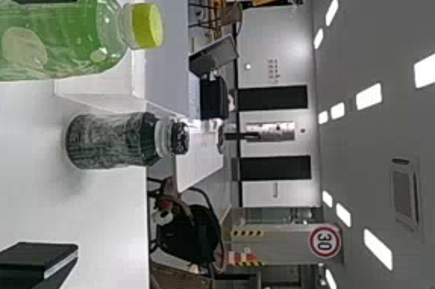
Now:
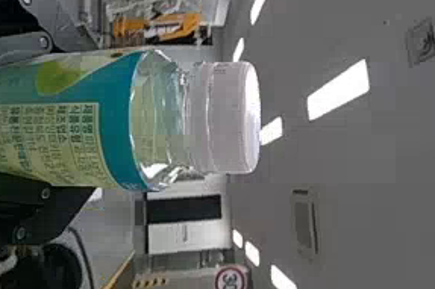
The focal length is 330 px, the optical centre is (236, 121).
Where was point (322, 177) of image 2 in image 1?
[427, 149]
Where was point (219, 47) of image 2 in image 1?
[308, 5]
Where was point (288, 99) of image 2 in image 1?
[393, 65]
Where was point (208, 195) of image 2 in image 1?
[297, 156]
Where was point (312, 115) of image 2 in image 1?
[421, 83]
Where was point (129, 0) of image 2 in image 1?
out of view
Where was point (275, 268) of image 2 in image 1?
[368, 232]
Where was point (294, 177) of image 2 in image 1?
[394, 146]
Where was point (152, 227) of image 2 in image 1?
[245, 183]
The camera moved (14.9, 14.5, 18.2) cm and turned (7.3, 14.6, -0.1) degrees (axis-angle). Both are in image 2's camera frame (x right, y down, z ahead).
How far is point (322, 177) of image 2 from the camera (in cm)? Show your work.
In image 1: (427, 149)
Lens distortion: small
Without the rotation = (427, 149) rotated by (-7.3, -14.6, 0.1) degrees = (329, 187)
Shift in y = 187 - 177 = 10 px
Pixels from centre = 187 - 121 = 66 px
Depth = (focal length * move down - pixels from centre * move ahead) / shift = (330 * 14.5 - 66 * 18.2) / 10 = (4785 - 1201.2) / 10 = 3583.8 / 10 = 358.4 cm
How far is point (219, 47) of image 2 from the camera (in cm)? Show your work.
In image 1: (308, 5)
Lens distortion: small
Without the rotation = (308, 5) rotated by (-7.3, -14.6, 0.1) degrees = (222, 53)
Shift in y = 53 - 47 = 6 px, too small to triangulate
Depth by eye ~ 893.2 cm
